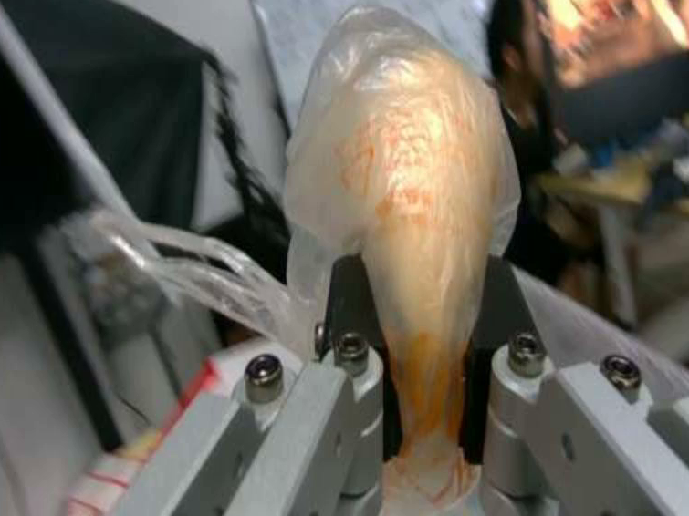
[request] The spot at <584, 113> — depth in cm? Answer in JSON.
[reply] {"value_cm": 112}
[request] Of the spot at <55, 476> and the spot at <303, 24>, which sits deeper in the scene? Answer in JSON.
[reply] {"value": "spot at <303, 24>"}
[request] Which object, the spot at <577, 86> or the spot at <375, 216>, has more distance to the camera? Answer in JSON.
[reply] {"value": "spot at <577, 86>"}
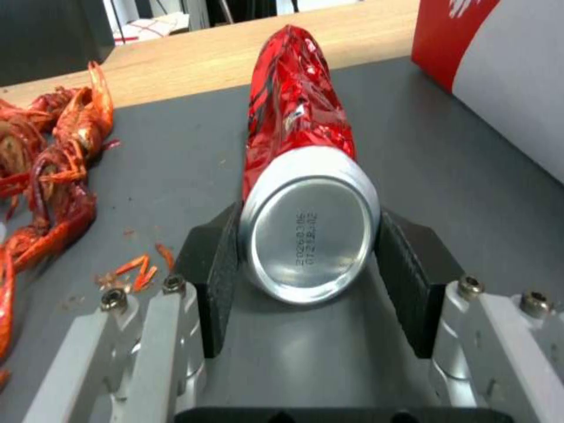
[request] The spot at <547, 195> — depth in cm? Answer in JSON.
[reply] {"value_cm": 15}
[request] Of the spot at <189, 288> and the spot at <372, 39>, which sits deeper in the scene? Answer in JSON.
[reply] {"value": "spot at <372, 39>"}
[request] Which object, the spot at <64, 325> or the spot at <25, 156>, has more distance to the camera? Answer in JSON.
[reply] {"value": "spot at <25, 156>"}
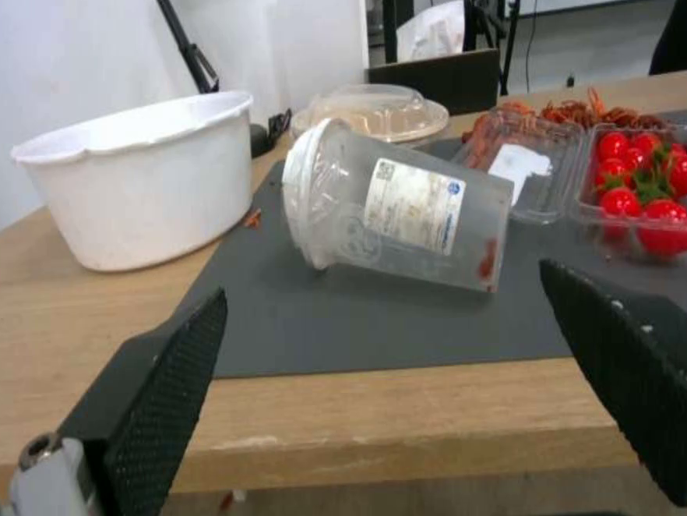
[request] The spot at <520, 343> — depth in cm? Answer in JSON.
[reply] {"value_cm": 22}
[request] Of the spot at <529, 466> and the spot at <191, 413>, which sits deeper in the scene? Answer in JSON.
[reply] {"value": "spot at <529, 466>"}
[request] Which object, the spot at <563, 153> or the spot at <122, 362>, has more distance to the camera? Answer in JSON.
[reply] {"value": "spot at <563, 153>"}
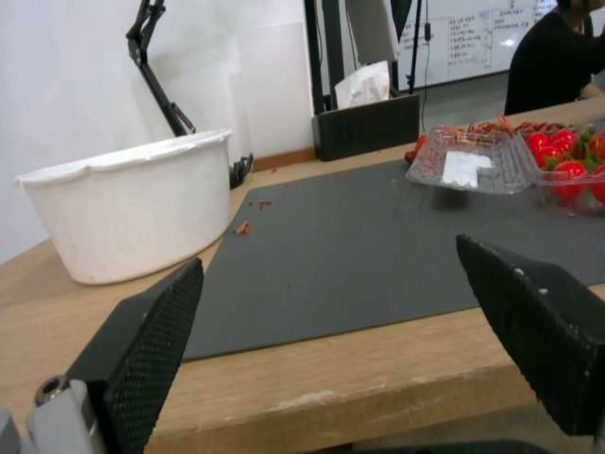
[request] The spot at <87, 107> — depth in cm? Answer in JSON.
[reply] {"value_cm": 72}
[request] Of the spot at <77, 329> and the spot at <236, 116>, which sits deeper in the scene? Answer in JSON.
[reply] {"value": "spot at <236, 116>"}
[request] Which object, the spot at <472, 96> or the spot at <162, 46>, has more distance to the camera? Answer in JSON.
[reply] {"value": "spot at <472, 96>"}
